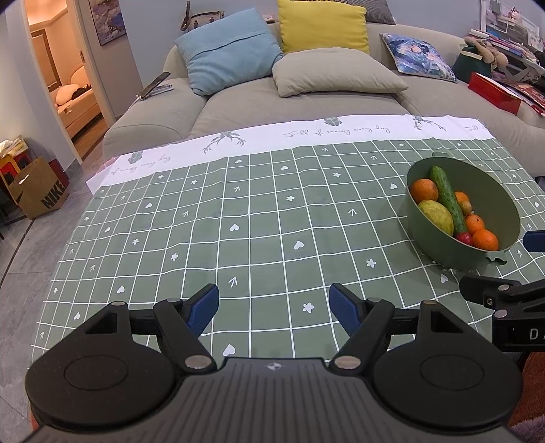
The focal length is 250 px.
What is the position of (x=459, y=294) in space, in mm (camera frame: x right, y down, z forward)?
(249, 90, 265)

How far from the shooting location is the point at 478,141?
0.512 meters

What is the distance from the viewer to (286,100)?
747mm

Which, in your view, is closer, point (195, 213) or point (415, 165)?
point (415, 165)

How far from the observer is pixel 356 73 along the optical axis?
2.310 ft

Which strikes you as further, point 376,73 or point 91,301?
point 376,73

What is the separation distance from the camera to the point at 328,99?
71.9 cm

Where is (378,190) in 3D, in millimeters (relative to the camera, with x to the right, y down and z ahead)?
(185, -66, 419)

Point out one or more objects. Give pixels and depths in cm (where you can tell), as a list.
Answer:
- grey sofa [307,102]: 71.6 cm
- green checked tablecloth [238,211]: 42.5 cm
- paper bag [41,194]

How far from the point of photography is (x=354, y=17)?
0.864 meters

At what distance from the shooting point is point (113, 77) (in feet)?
6.366

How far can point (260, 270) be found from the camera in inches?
13.46

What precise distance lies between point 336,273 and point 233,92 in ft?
2.806

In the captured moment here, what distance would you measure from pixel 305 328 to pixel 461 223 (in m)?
0.267

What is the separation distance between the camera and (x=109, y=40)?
1.599 m

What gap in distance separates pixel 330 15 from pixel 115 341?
4.418ft

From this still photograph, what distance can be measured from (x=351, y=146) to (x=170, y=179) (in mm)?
411

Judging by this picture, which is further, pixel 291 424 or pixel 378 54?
pixel 378 54
